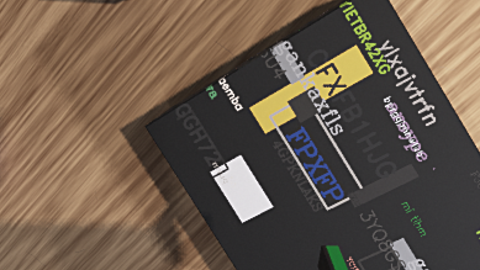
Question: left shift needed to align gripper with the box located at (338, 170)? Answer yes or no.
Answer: No.

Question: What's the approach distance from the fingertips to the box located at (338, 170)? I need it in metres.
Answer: ~0.082 metres.

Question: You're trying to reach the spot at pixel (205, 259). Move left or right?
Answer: Right.

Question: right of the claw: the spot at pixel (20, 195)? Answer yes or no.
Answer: No.

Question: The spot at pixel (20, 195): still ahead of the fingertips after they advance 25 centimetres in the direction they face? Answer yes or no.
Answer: No.

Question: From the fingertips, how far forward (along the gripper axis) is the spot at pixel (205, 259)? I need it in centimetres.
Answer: ~12.6 centimetres.

